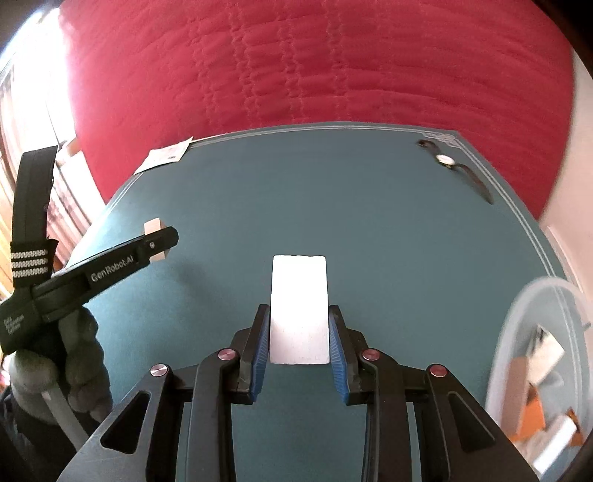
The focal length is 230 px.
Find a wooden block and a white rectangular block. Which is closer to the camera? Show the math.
Wooden block: pixel (155, 225), depth ≈ 18.2 cm
White rectangular block: pixel (299, 327), depth ≈ 10.6 cm
Depths: 10.6 < 18.2
Answer: white rectangular block
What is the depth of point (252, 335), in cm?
8.8
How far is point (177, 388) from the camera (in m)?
0.061
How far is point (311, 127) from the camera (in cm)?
42.3
